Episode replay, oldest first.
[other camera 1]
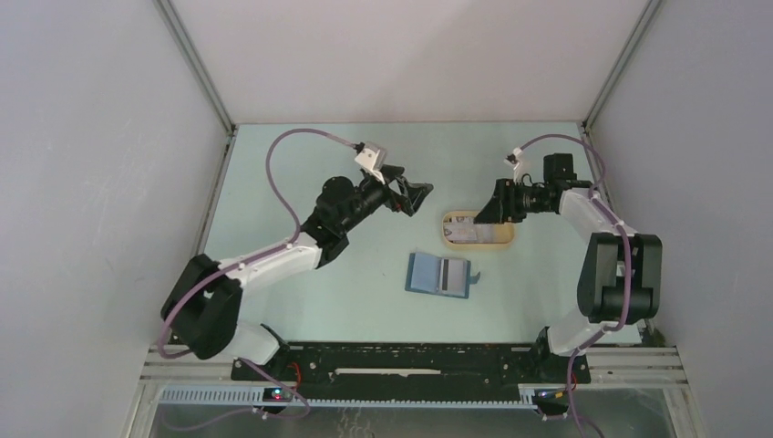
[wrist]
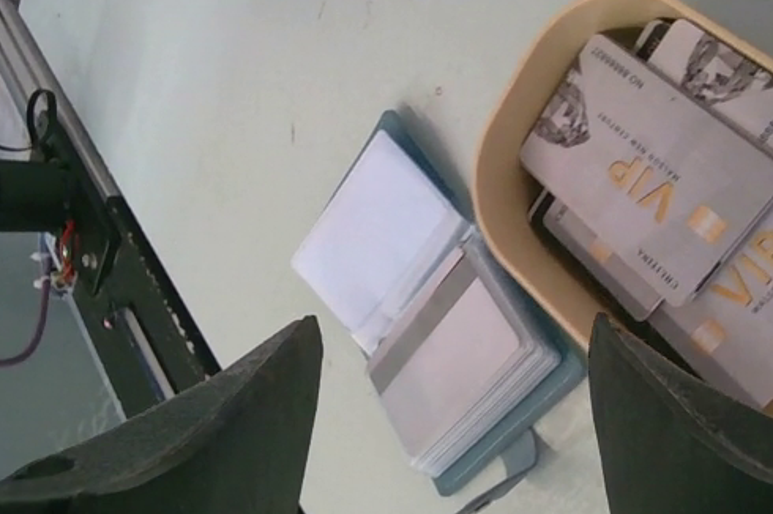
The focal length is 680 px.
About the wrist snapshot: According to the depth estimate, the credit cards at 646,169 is 22 centimetres from the camera.
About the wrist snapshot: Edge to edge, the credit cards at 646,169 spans 5 centimetres.
